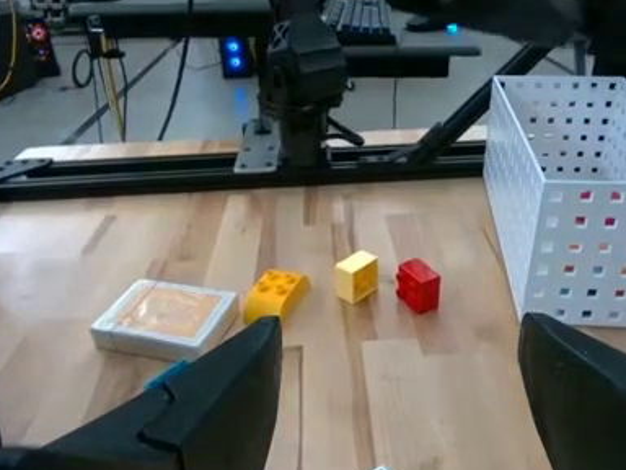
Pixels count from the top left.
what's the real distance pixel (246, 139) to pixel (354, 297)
Approximately 352 mm
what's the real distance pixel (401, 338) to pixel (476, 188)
Approximately 280 mm
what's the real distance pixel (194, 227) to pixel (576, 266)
Approximately 376 mm
